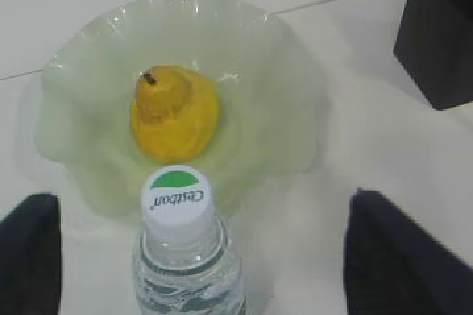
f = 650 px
**Question:** In the frame, is the lumpy yellow pear seen at (177, 102) left or right of the gripper jaws?
**Answer:** left

**Question:** Tell me whether the lumpy yellow pear seen at (177, 102) has to head closer to the camera or farther from the camera to reach the bottle cap seen at (179, 211).
**Answer:** closer

**Question:** in the picture, is the lumpy yellow pear seen at (177, 102) down or up relative to the bottle cap seen at (179, 211)?
**Answer:** up

